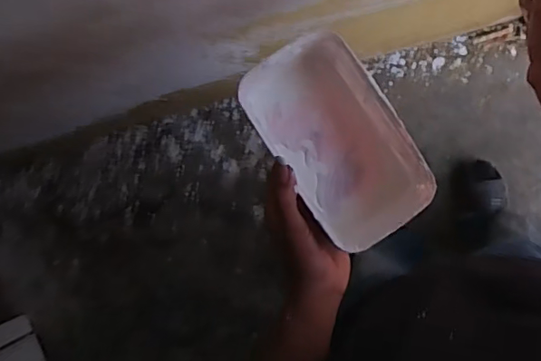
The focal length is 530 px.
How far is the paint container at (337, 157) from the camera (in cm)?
50.2
